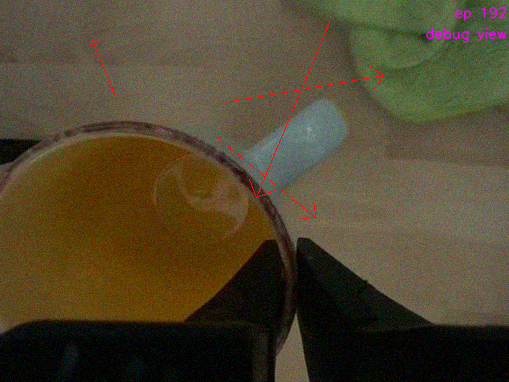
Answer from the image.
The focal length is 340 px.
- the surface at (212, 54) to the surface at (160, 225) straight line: 114 mm
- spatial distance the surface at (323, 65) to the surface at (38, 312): 173 mm
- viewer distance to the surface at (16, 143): 234 mm
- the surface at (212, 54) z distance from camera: 204 mm
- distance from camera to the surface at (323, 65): 192 mm
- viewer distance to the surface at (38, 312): 104 mm
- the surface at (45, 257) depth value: 107 mm
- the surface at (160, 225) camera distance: 143 mm
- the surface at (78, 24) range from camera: 218 mm
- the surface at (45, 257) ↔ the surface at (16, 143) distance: 168 mm
